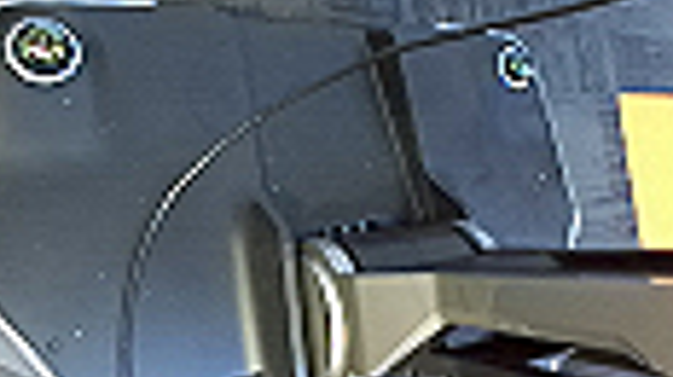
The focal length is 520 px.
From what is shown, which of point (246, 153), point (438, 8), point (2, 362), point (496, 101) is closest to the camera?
point (2, 362)

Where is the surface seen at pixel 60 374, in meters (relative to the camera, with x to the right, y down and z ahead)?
(-0.199, 0.134, 0.374)

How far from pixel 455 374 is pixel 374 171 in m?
0.279

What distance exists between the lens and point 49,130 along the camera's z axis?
16.14 inches

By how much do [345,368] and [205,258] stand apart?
0.481ft

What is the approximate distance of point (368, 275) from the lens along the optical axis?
395 millimetres

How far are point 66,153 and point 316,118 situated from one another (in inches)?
10.12

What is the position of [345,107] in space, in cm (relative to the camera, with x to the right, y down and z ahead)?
(1.0, -9.3, 59.8)

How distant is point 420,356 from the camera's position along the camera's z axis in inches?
14.46

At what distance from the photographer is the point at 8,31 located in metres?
0.413

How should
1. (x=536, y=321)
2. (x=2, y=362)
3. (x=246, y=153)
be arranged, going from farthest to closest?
(x=246, y=153) > (x=2, y=362) > (x=536, y=321)

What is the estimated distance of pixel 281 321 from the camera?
0.445 meters

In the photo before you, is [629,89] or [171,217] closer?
[171,217]

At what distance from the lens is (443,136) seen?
0.611 metres

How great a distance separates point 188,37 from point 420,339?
0.343 m

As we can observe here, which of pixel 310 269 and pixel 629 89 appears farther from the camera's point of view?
pixel 629 89

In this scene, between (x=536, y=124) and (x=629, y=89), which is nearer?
(x=536, y=124)

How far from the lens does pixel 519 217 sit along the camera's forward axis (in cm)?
63.0

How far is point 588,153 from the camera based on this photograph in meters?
1.194

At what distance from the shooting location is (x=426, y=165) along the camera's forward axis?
1.918 ft

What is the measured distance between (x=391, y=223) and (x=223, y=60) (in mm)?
243

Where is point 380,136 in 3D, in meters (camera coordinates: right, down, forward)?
(0.051, -0.061, 0.606)
